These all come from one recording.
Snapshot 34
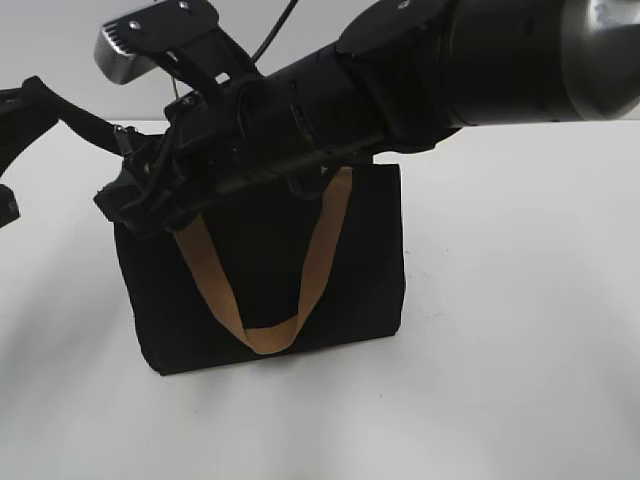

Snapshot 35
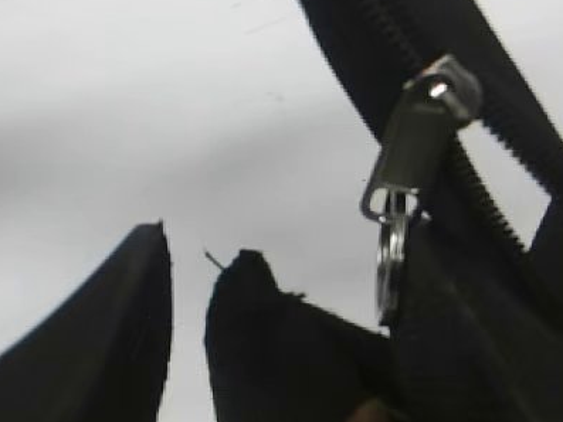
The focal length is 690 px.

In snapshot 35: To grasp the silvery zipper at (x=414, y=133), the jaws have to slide right.
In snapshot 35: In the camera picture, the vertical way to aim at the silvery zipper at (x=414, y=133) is up.
